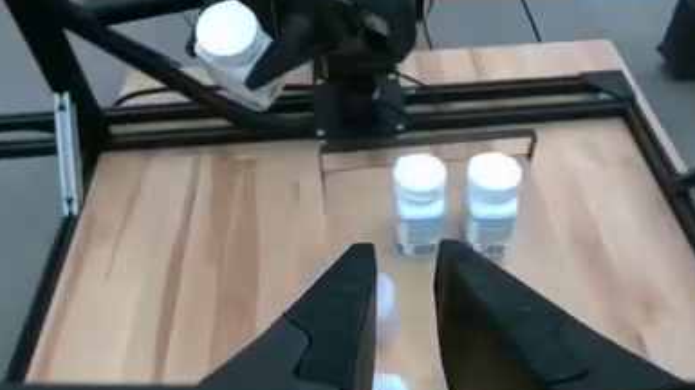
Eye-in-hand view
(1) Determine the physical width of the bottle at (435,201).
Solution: 41 mm
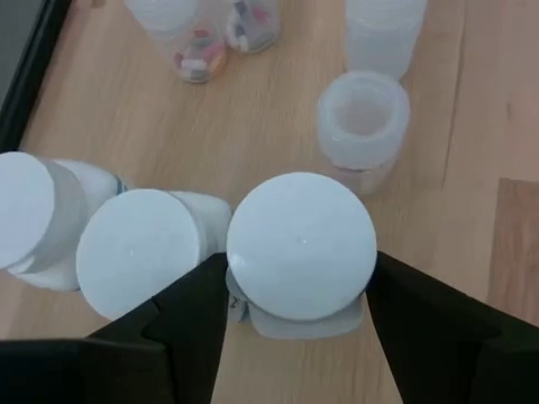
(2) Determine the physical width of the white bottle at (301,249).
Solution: 41 mm
